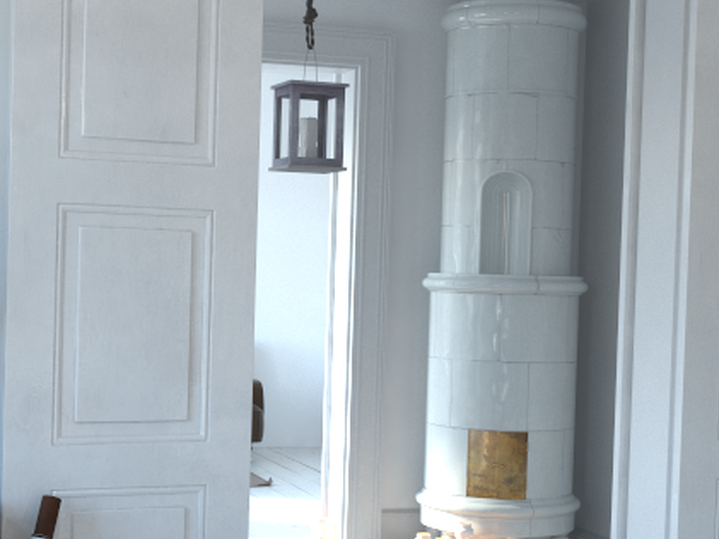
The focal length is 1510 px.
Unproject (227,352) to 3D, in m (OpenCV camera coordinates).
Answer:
(-0.35, 0.22, 3.95)

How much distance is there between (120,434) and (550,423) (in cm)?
353

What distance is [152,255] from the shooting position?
3853 mm

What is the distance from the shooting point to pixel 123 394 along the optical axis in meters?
3.82

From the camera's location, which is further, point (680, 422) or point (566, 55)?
point (566, 55)

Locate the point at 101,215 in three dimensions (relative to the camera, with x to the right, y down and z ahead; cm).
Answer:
(-65, -14, 380)

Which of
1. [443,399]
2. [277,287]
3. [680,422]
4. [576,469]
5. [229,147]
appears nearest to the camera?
[229,147]

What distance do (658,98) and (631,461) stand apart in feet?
3.64

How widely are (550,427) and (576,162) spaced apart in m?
1.47

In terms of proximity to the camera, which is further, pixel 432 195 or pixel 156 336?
pixel 432 195

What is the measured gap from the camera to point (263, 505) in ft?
28.0

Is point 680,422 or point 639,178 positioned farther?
point 639,178

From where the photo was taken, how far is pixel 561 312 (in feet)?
23.1

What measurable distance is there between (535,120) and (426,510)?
190 cm

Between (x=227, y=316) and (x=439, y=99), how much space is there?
3736 mm

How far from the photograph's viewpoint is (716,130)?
4410mm

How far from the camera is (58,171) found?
3.73m

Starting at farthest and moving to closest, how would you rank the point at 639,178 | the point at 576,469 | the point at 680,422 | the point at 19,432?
1. the point at 576,469
2. the point at 639,178
3. the point at 680,422
4. the point at 19,432

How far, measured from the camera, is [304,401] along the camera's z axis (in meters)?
11.4

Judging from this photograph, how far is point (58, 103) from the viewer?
373cm

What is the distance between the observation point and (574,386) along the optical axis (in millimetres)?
7178

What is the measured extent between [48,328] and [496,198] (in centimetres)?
370

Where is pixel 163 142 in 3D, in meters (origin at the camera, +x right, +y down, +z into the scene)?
(-0.50, -0.33, 3.87)
